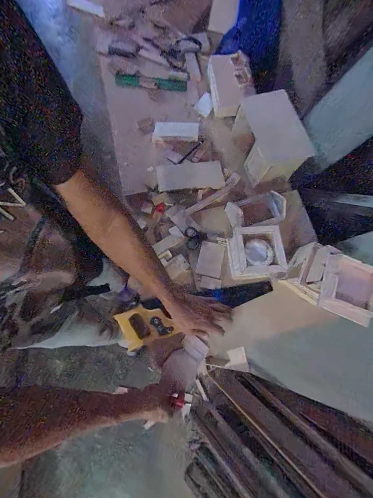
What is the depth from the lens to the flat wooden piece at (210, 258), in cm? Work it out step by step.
Edge pixels: (214, 243), (207, 277)
Real size across the line of sight ≈ 9.4 cm
Size in the image = sqrt((214 - 207)^2 + (277 - 243)^2) = 35 px
Focal length ≈ 210 px
Distance = focal length * real size / size in the image = 210 * 9.4 / 35 = 56.4 cm
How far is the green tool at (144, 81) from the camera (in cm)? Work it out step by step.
Edge pixels: (115, 78), (186, 86)
Real size across the line of sight ≈ 24.2 cm
Size in the image = sqrt((186 - 115)^2 + (86 - 78)^2) = 71 px
Distance = focal length * real size / size in the image = 210 * 24.2 / 71 = 71.6 cm
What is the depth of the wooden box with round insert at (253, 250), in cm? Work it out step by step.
Edge pixels: (227, 254), (285, 254)
Real size across the line of sight ≈ 14.6 cm
Size in the image = 285 - 227 = 58 px
Distance = focal length * real size / size in the image = 210 * 14.6 / 58 = 52.9 cm
